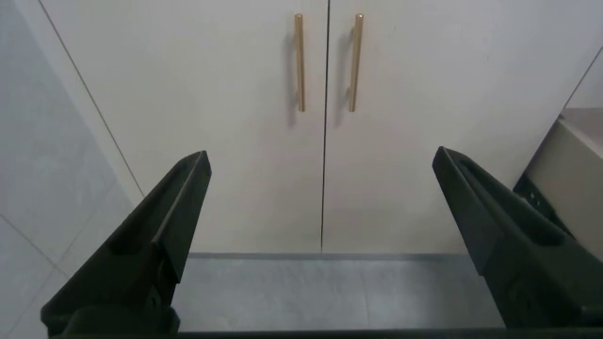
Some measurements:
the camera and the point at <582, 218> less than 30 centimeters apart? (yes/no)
No.
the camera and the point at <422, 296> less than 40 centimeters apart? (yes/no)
No.
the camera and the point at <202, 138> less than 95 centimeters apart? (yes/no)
Yes.
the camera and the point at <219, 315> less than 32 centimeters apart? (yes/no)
No.
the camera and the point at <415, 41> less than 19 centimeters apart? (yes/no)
No.
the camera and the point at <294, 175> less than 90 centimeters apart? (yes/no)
Yes.
